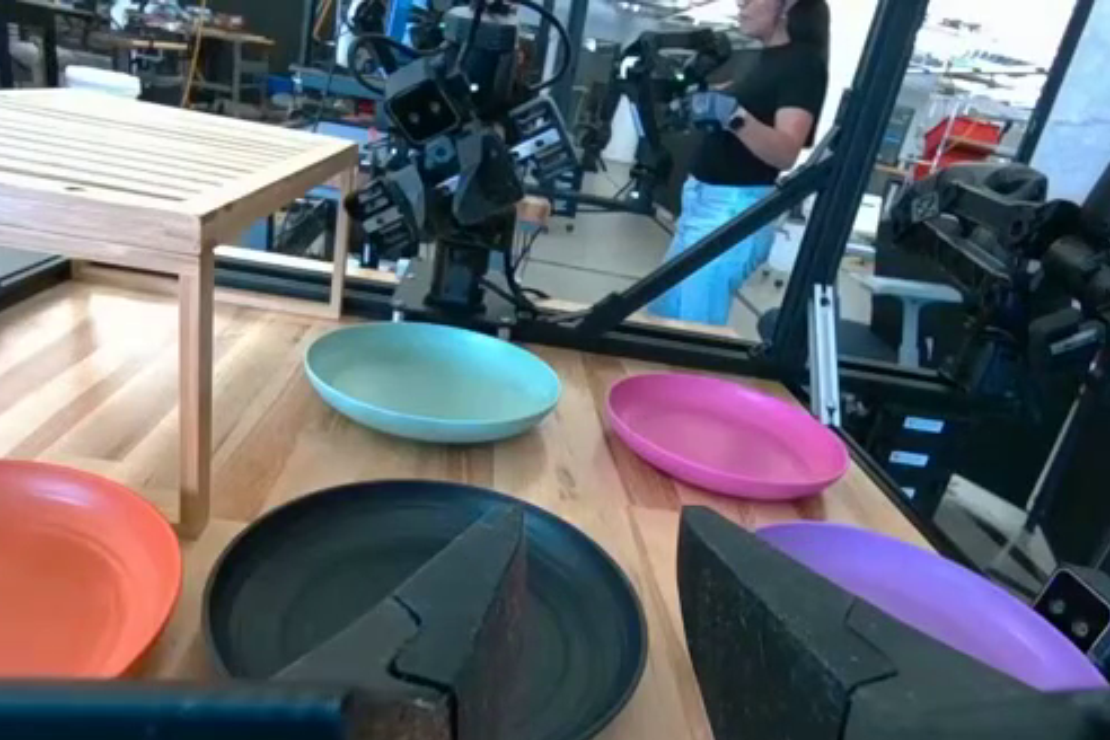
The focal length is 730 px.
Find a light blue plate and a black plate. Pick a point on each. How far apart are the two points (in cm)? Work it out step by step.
Light blue plate: at (432, 382), depth ≈ 61.6 cm
Black plate: at (316, 562), depth ≈ 36.7 cm
Offset in the image plane ≈ 10.3 cm
Depth offset = 61.6 − 36.7 = 24.9 cm
Distance = √(offset in the image plane² + depth offset²) = √(10.3² + 24.9²) = 26.9 cm
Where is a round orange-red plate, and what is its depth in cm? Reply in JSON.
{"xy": [1, 562], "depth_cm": 32.6}
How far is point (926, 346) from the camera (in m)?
2.191
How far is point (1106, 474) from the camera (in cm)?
229.2
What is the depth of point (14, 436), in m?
0.436
